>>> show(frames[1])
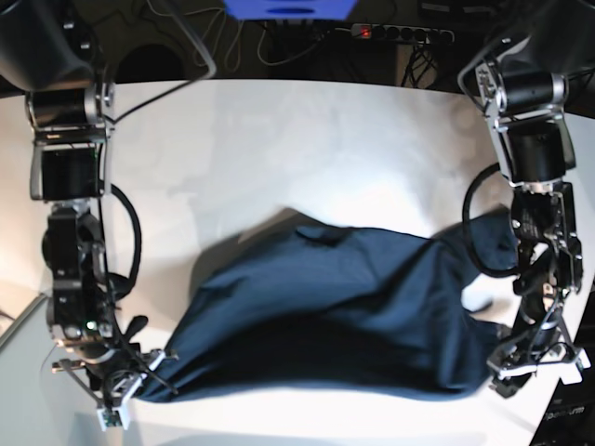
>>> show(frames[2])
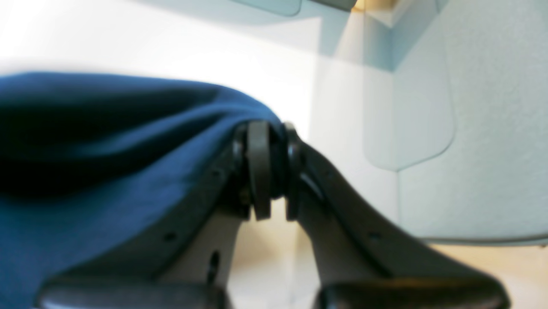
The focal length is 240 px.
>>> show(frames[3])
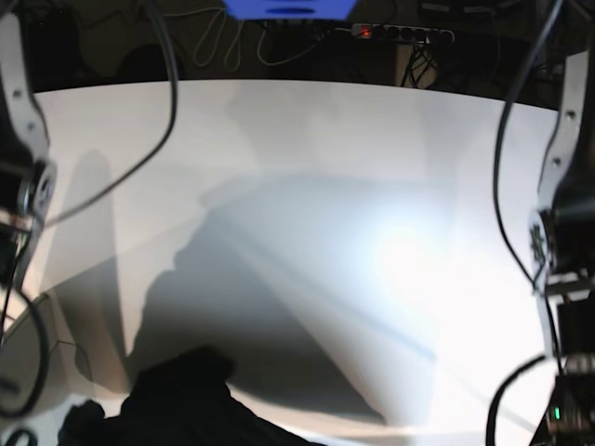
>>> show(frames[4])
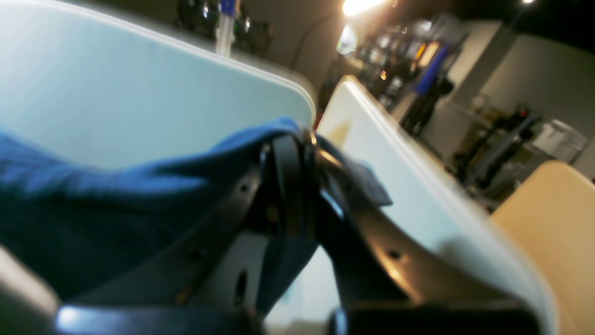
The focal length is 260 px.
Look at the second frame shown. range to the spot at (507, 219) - 20.5 cm.
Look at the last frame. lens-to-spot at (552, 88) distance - 347.7 cm.
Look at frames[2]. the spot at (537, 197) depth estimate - 18.8 cm.
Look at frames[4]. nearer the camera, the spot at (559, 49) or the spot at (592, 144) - The spot at (592, 144).
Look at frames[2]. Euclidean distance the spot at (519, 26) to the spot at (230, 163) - 32.5 cm.
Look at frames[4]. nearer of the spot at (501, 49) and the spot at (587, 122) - The spot at (587, 122).
